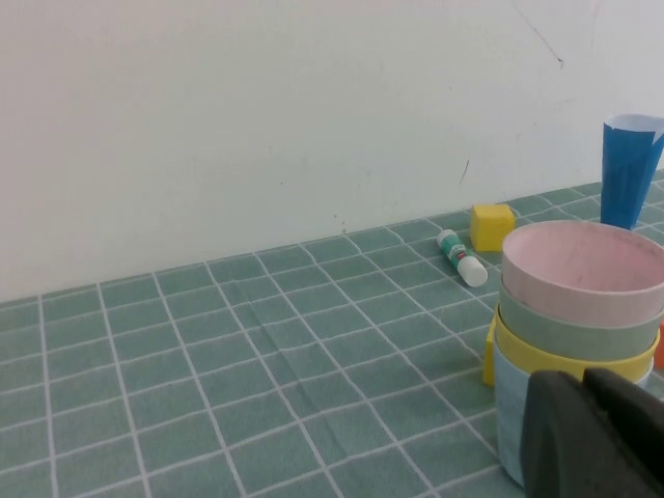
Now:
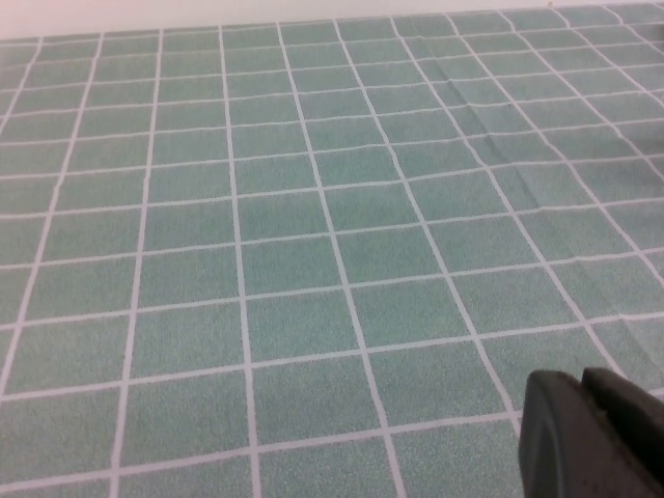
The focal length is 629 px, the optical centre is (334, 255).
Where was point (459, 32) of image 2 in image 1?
[268, 271]
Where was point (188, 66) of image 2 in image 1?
[6, 349]
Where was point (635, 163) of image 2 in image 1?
[423, 391]
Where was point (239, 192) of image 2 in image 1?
[61, 496]
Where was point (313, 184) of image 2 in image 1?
[137, 470]
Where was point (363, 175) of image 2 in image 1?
[186, 450]
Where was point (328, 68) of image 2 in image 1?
[149, 329]
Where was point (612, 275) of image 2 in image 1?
out of view
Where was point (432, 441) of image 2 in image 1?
out of view
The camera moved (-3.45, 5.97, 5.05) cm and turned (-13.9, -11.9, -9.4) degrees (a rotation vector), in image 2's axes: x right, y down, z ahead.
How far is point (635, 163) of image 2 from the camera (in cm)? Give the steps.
In image 1: (423, 391)
Lens distortion: small
Without the rotation = (423, 391) rotated by (13.9, 11.9, 9.4) degrees = (546, 263)
Shift in y = 263 - 163 = 100 px
Pixels from centre = 263 - 255 = 8 px
Depth = (focal length × move down - pixels from centre × move ahead) / shift = (629 × 5.97 - 8 × 5.05) / 100 = (3755.13 - 40.4) / 100 = 3714.73 / 100 = 37.1 cm
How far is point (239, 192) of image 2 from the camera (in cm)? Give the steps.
In image 1: (61, 496)
Lens distortion: small
Without the rotation = (61, 496) rotated by (13.9, 11.9, 9.4) degrees = (196, 292)
Shift in y = 292 - 192 = 100 px
Pixels from centre = 292 - 255 = 37 px
Depth = (focal length × move down - pixels from centre × move ahead) / shift = (629 × 5.97 - 37 × 5.05) / 100 = (3755.13 - 186.85) / 100 = 3568.28 / 100 = 35.7 cm
